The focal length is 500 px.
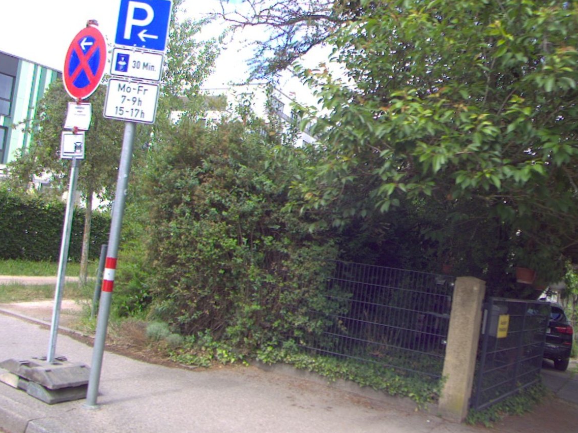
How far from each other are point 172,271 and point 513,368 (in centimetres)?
459

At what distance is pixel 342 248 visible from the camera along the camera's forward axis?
7.23 m

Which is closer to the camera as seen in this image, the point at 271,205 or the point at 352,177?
the point at 352,177

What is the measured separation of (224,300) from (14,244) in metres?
10.1

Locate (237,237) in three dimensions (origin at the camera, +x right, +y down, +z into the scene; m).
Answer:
(-0.58, 0.24, 5.99)

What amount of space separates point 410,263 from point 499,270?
226cm

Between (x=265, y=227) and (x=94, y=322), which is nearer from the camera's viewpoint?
(x=265, y=227)

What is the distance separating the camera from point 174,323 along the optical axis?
21.1ft

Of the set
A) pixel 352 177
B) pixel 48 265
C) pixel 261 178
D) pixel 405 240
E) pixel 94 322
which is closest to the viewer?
pixel 352 177

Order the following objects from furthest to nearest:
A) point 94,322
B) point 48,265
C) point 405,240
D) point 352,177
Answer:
1. point 48,265
2. point 405,240
3. point 94,322
4. point 352,177

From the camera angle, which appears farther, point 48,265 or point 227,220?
point 48,265

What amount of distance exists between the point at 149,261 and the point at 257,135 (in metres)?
2.07

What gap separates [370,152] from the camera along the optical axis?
177 inches

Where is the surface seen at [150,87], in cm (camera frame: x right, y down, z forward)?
(-107, -97, 426)

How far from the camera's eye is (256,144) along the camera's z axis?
6127mm

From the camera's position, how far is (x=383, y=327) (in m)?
7.80

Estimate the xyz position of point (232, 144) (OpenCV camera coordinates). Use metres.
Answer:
(-0.63, -0.79, 6.06)

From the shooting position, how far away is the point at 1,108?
38.1 meters

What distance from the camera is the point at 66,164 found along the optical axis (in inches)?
407

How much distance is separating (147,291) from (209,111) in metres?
3.00

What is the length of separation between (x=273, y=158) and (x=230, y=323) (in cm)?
200

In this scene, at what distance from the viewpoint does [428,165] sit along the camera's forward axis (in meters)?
3.67

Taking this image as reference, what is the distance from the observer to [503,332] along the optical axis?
5333 mm
